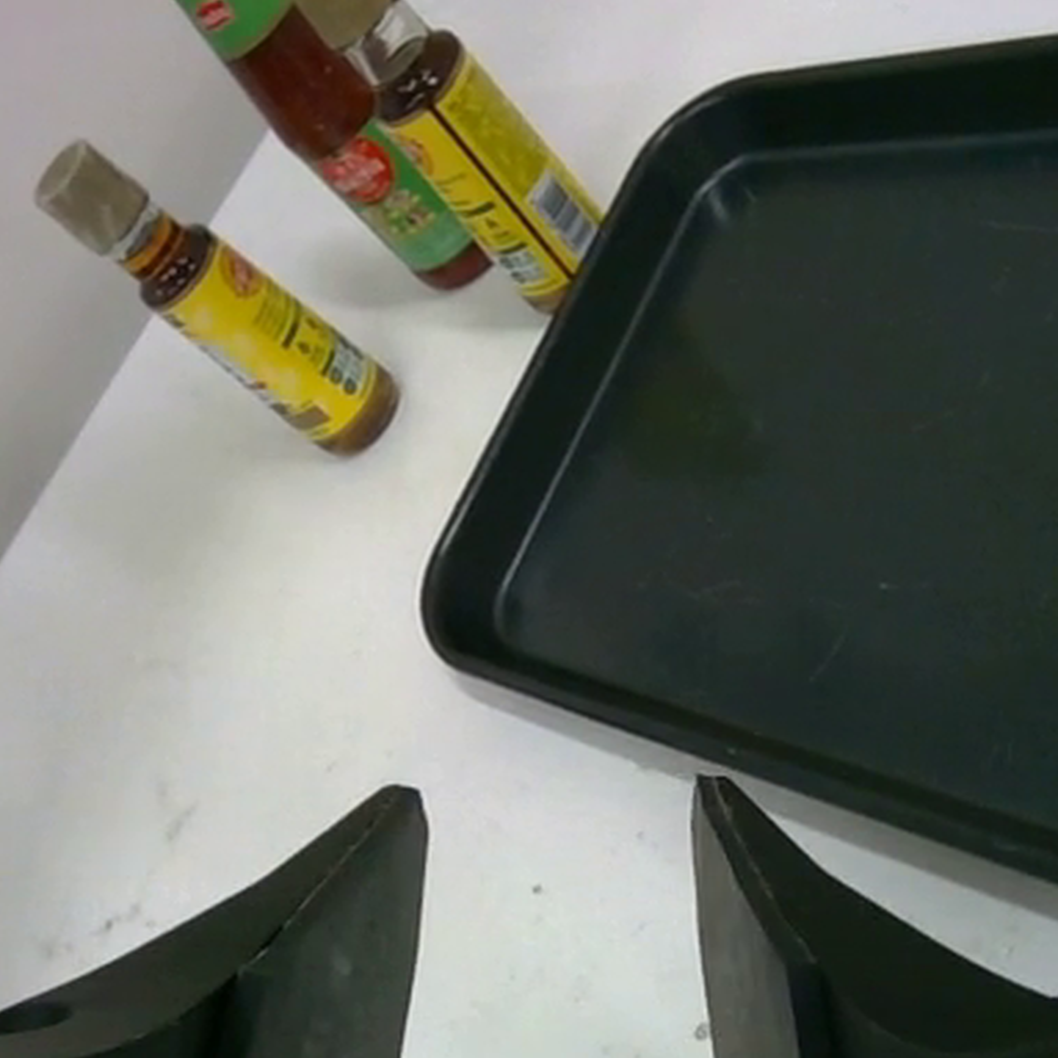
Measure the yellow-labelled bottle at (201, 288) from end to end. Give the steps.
True span ≈ 15.3 cm
Edge pixels: (49, 166), (381, 431)
Apparent span = √((381 - 49)² + (431 - 166)²) = 425 px
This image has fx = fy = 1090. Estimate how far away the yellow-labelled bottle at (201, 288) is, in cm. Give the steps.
Distance from the camera = focal length × true span / apparent span = 1090 × 15.3 / 425 = 39.2 cm
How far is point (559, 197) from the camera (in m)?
0.39
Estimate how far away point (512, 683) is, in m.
0.34
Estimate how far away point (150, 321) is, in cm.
64.5
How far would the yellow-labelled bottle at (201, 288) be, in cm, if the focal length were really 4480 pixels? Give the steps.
Distance from the camera = focal length × true span / apparent span = 4480 × 15.3 / 425 = 161.3 cm
